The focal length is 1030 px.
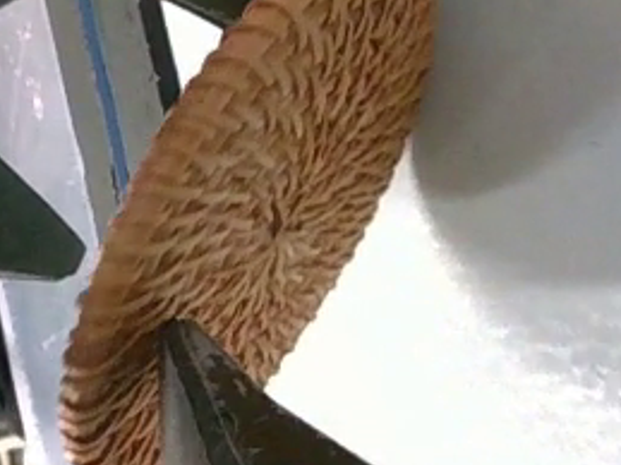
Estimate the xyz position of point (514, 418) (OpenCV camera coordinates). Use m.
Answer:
(0.035, 0.034, 0.201)

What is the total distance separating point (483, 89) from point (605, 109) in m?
0.028

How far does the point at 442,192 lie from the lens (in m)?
0.206

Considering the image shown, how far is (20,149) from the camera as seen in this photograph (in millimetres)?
581

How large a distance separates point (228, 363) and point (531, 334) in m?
0.081

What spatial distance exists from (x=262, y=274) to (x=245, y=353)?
0.016 m

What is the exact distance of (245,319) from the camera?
16.8 centimetres

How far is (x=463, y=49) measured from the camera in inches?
7.50

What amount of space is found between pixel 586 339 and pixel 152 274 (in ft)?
0.252

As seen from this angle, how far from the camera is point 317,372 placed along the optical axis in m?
0.277

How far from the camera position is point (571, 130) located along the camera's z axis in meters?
0.170

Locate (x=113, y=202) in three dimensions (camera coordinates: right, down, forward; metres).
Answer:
(-0.079, -0.012, 0.409)

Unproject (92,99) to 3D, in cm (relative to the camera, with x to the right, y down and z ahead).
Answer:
(-8.9, -5.4, 41.3)

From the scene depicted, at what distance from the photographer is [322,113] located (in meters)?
0.160

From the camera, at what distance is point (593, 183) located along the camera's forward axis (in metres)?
0.169

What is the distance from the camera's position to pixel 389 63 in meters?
0.178

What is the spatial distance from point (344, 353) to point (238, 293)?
101 millimetres
